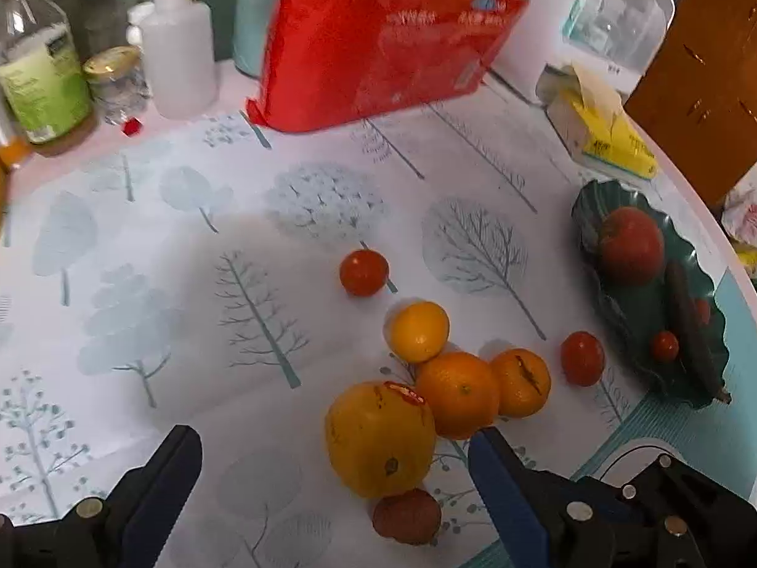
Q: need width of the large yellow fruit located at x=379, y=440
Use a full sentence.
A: The large yellow fruit located at x=379, y=440 measures 4.8 centimetres across.
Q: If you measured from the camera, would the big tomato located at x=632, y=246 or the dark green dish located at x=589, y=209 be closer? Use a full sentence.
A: Depth-wise, of the big tomato located at x=632, y=246 and the dark green dish located at x=589, y=209, the nearer is the big tomato.
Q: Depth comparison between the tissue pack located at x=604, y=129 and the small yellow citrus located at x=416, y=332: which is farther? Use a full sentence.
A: In this photo, of the tissue pack located at x=604, y=129 and the small yellow citrus located at x=416, y=332, the more distant one is the tissue pack.
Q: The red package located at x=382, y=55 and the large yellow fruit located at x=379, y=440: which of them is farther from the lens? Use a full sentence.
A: Given the red package located at x=382, y=55 and the large yellow fruit located at x=379, y=440, the farther one from the lens is the red package.
